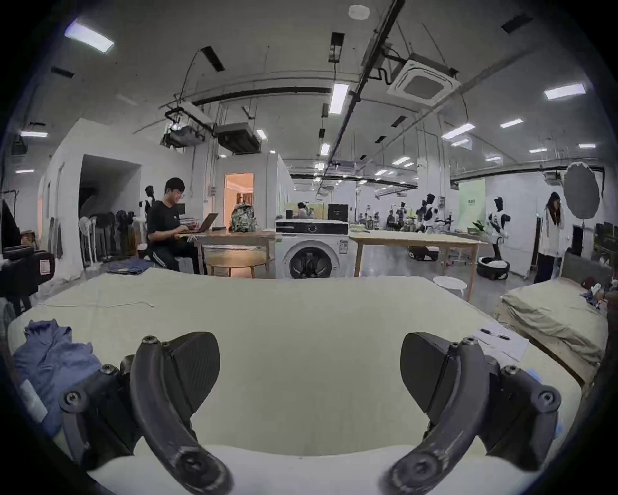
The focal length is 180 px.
farther from camera: the spot at pixel (374, 339) or the spot at pixel (354, 90)? The spot at pixel (354, 90)
What's the 3D distance the spot at pixel (374, 339) to the spot at pixel (188, 218) (cm)? Roughly 652 centimeters
Please determine how far apart the spot at pixel (220, 241) and the spot at pixel (458, 267) are. I need it in cm. Roughly 437 centimeters
